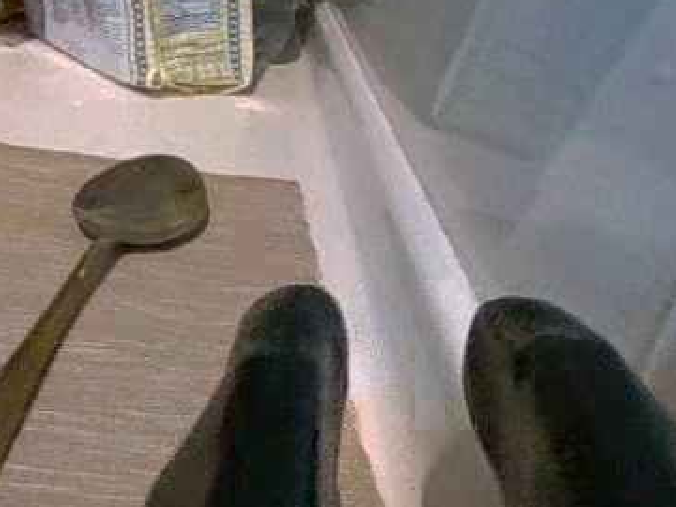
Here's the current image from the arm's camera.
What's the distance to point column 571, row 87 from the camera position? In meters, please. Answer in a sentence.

The distance between the lens and point column 571, row 87 is 0.144 meters.

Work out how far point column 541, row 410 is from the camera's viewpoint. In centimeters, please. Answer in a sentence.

The range from the camera to point column 541, row 410 is 8.6 centimeters.

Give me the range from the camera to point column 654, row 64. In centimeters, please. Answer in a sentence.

Point column 654, row 64 has a depth from the camera of 11.7 centimeters.

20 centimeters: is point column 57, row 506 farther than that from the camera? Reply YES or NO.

NO

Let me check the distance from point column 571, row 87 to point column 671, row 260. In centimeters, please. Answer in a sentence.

The direct distance between point column 571, row 87 and point column 671, row 260 works out to 5.0 centimeters.

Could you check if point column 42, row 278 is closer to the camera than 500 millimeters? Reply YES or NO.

YES

